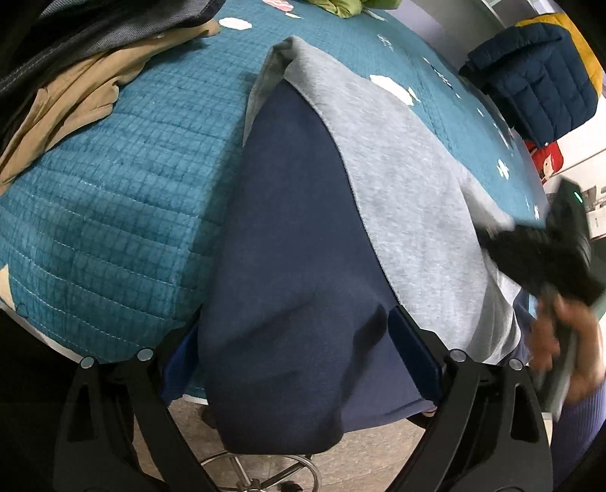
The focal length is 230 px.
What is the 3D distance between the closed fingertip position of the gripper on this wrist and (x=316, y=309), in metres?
0.040

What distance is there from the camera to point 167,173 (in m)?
0.109

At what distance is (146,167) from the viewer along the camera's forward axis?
0.104 metres

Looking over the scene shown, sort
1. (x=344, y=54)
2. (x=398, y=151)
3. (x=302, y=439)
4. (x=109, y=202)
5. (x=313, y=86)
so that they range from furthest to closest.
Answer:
(x=344, y=54) → (x=398, y=151) → (x=313, y=86) → (x=109, y=202) → (x=302, y=439)

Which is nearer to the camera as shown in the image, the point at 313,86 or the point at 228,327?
the point at 228,327

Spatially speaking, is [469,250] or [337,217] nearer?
[337,217]

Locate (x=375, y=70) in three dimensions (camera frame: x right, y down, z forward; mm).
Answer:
(108, -259, 261)

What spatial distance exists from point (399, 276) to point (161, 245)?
0.428 feet

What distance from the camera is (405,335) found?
9.0cm

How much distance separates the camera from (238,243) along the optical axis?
93 mm

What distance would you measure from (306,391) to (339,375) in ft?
0.057

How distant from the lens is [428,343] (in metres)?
0.076

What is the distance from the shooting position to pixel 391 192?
0.419ft

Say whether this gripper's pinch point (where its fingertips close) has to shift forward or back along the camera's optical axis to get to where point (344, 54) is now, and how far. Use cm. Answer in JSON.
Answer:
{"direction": "forward", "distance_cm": 10.9}

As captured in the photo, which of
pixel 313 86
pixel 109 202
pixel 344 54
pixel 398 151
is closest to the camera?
pixel 109 202

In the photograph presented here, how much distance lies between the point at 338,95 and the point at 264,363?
144 millimetres

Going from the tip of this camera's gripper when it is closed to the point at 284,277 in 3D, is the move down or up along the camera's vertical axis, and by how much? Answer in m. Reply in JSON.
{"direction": "up", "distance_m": 0.021}

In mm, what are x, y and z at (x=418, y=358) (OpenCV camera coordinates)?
(46, 46, 77)

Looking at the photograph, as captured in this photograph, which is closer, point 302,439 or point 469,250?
point 302,439

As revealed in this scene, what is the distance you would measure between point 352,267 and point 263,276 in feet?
0.144

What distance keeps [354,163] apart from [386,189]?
0.083ft

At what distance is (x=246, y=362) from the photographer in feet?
0.246

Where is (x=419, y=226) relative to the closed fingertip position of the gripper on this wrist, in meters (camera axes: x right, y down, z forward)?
(0.075, -0.046, 0.005)

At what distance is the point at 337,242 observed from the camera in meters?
0.110

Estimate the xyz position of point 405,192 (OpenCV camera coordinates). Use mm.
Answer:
(64, -32, 132)

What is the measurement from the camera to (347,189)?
11.7 cm

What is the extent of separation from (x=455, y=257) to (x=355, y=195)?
0.322 ft
